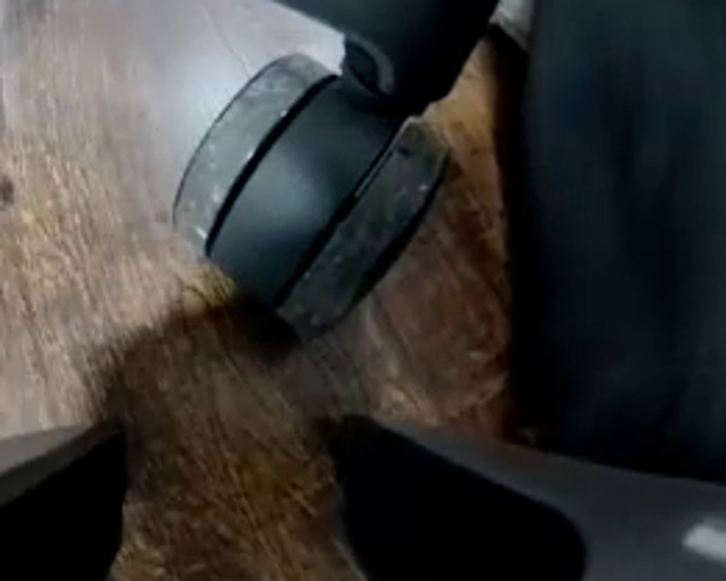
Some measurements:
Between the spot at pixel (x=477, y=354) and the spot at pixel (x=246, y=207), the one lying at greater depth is the spot at pixel (x=477, y=354).
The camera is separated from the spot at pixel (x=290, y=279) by 88 millimeters.
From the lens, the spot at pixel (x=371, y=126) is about 85 millimeters away.
